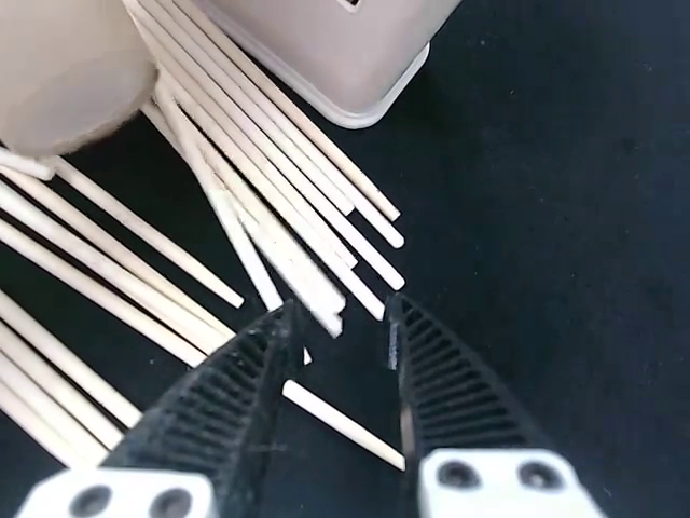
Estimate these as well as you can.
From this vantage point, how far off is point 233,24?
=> Approximately 7.7 inches.
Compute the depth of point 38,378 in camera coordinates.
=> Approximately 6.2 inches.
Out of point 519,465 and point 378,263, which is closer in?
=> Point 519,465.
